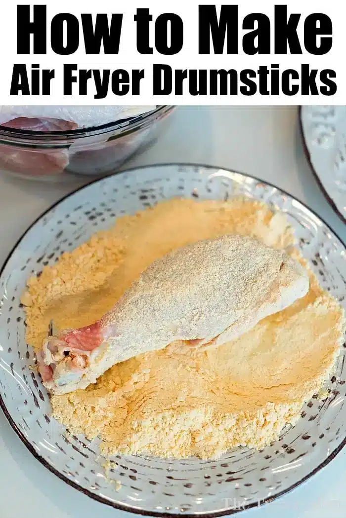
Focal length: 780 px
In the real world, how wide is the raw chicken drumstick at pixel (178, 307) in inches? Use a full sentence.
Side to side, the width of the raw chicken drumstick at pixel (178, 307) is about 1.8 inches.
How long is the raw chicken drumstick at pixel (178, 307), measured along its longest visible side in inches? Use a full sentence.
In real life, the raw chicken drumstick at pixel (178, 307) is about 5.1 inches long.
